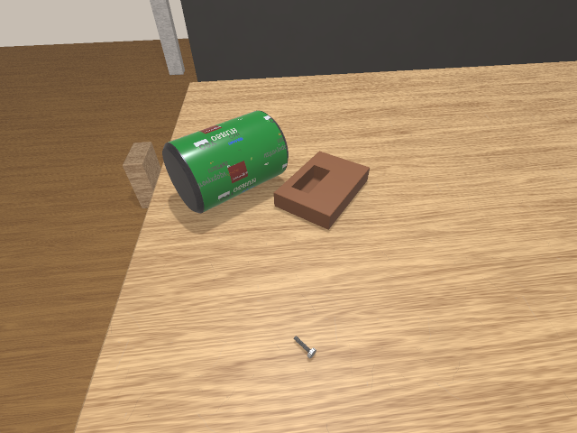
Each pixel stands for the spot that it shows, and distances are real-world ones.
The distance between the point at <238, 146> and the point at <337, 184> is 10.8 cm.
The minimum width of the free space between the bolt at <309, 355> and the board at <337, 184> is 11.2 cm.
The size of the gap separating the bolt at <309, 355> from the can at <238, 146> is 14.4 cm.
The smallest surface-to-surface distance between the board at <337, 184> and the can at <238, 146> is 1.1 cm.
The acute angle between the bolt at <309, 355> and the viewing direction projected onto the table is 45°.
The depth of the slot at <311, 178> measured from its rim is 1.7 cm.
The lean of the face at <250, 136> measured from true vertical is 55°.
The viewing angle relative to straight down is 47°.
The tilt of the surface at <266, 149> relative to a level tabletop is 62°.
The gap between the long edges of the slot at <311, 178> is 2.1 cm.
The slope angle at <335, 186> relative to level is 0°.
